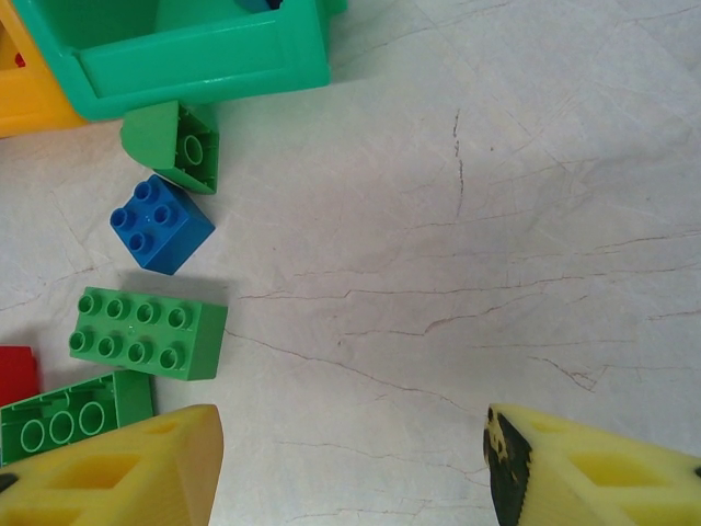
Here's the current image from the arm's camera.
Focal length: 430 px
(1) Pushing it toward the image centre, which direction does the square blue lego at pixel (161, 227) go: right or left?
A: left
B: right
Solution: B
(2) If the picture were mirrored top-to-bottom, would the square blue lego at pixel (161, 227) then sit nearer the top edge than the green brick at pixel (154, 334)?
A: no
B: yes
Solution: A
